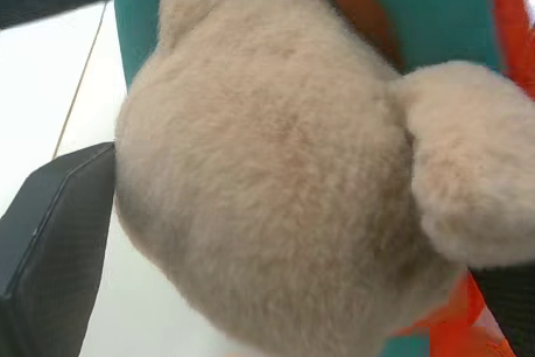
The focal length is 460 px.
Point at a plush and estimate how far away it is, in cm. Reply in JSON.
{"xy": [307, 215], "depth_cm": 6.5}
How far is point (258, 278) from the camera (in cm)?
6.7
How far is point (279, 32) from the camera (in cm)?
8.3
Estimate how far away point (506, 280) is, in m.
0.073
